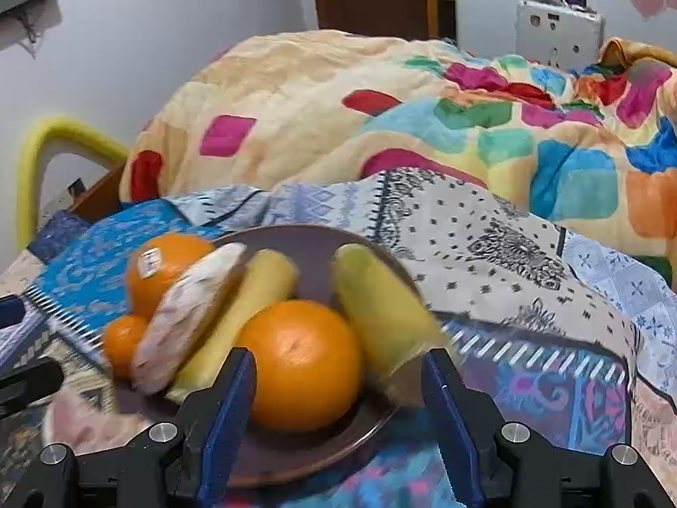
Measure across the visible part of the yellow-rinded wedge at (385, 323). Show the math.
Physical span ~ 3.2 cm
Edge pixels: (359, 337), (423, 304)
Span in pixels = sqrt((423 - 359)**2 + (337 - 304)**2) = 72 px
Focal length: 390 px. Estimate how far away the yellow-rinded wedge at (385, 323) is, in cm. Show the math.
Depth = focal length * physical span / span in pixels = 390 * 3.2 / 72 = 17.3 cm
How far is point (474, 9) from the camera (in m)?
1.478
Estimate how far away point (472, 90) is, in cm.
68.6
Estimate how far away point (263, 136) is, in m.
0.532
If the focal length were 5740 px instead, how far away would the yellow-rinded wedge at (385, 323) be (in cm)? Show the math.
Depth = focal length * physical span / span in pixels = 5740 * 3.2 / 72 = 255.1 cm
